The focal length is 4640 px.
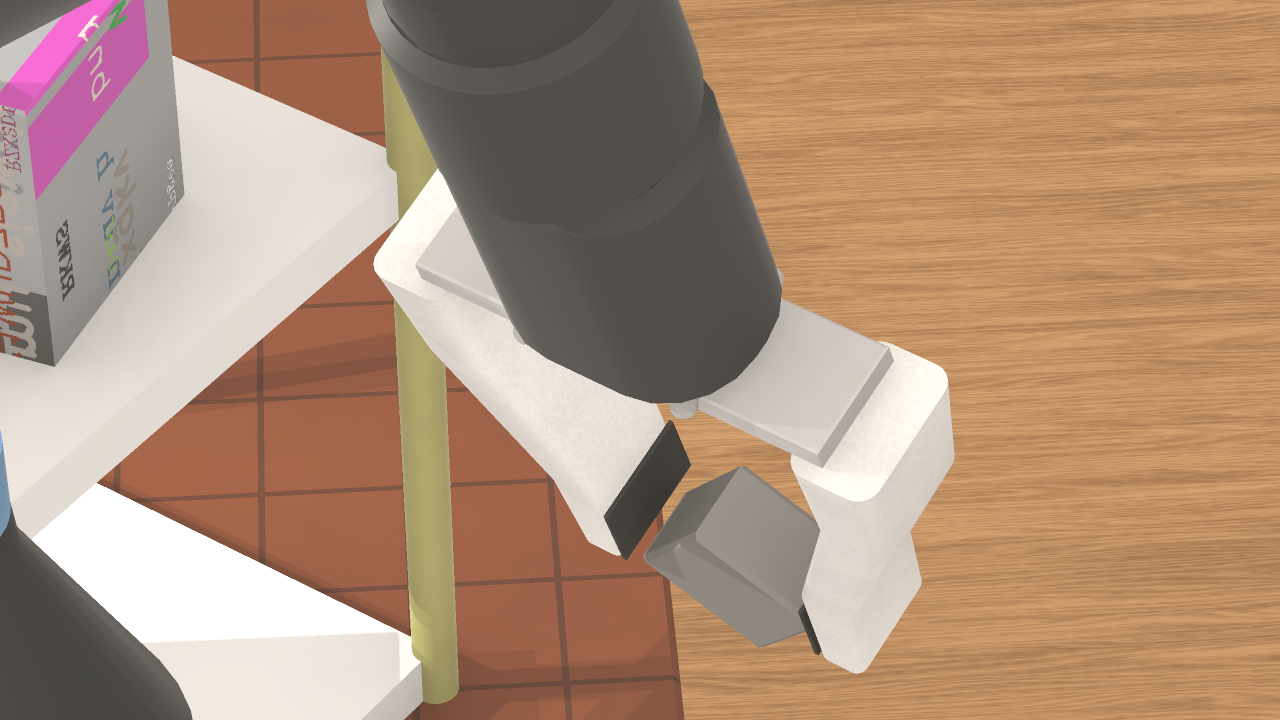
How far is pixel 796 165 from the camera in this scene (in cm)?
285.7

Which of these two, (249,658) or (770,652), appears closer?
(249,658)

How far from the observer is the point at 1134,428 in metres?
2.670

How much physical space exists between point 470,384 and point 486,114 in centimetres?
15.0

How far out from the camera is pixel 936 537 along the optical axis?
260.2 cm

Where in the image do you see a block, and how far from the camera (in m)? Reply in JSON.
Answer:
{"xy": [740, 554], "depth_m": 0.887}

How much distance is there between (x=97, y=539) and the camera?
4.052ft

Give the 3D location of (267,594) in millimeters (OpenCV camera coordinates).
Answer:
(-98, 62, 1219)

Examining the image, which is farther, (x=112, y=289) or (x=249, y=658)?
(x=249, y=658)

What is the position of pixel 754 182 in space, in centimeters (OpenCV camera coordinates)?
(7.0, -10.9, 284.4)

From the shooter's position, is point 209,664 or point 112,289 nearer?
point 112,289

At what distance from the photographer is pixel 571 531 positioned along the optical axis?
49.52 inches

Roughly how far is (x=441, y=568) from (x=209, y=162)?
13.8 centimetres

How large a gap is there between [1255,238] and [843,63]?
30.0 cm

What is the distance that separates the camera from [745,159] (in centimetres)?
286.1

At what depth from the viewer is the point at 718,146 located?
30.12 inches

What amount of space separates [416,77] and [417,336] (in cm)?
40.1

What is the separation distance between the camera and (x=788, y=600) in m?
0.888
